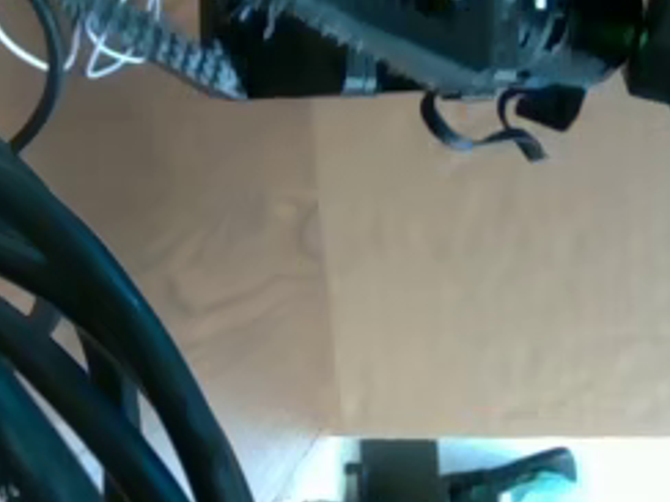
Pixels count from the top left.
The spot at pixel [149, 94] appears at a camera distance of 0.618 meters.
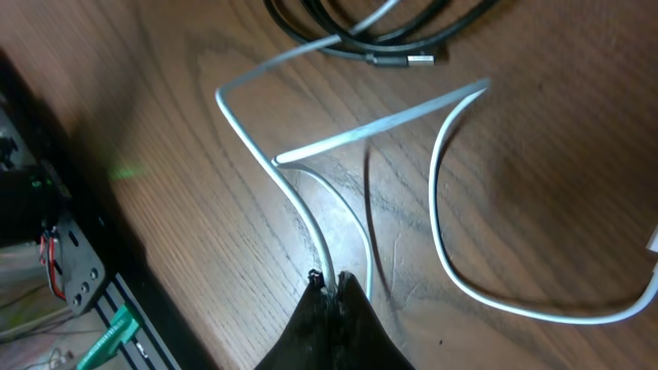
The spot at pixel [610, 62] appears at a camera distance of 0.136 meters.
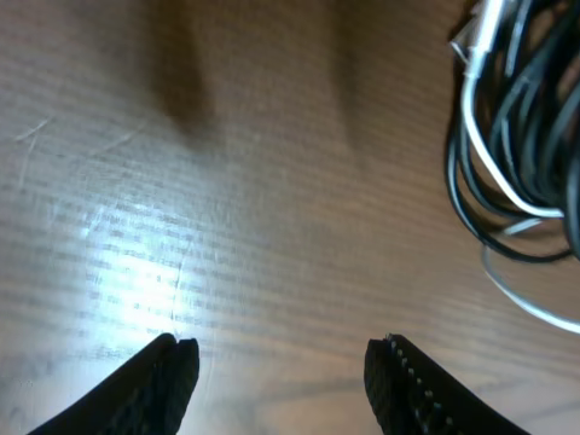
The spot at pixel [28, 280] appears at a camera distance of 0.138 meters.
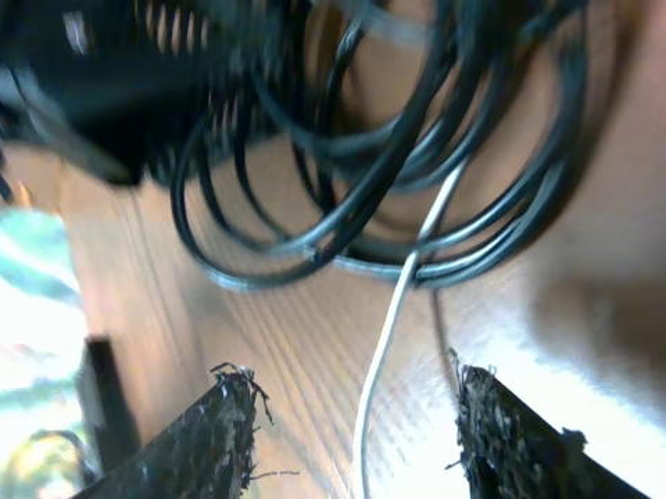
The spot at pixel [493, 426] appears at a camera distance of 0.074 meters.
